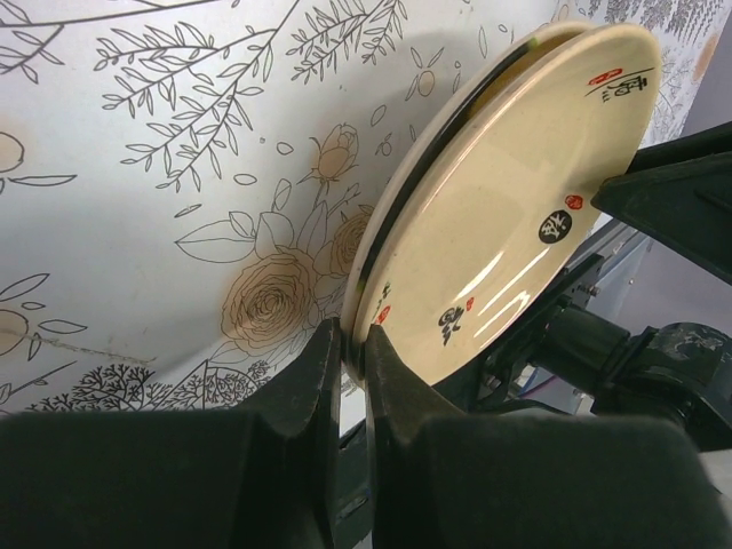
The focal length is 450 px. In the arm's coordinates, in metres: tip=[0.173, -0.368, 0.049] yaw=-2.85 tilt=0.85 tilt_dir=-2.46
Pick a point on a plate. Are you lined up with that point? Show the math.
Plate: pixel (499, 212)
Spot straight below the gripper: (296, 296)
Offset right in the picture ≈ 0.081 m
Offset up in the picture ≈ 0.019 m
Picture right, in the arm's axes = (cos(yaw), sin(yaw)) = (cos(-2.85), sin(-2.85)) = (-0.958, -0.287)
Picture up, in the arm's axes = (-sin(yaw), cos(yaw)) = (0.287, -0.958)
Move = offset right × picture right + offset up × picture up = 0.081 × (-0.958, -0.287) + 0.019 × (0.287, -0.958) = (-0.072, -0.041) m
Target = tip + move = (0.173, -0.368) + (-0.072, -0.041) = (0.101, -0.409) m
Length of the move = √((-0.072)² + (-0.041)²) = 0.083 m
Lined up (within 0.02 m)? 0.083 ≥ 0.02, so no
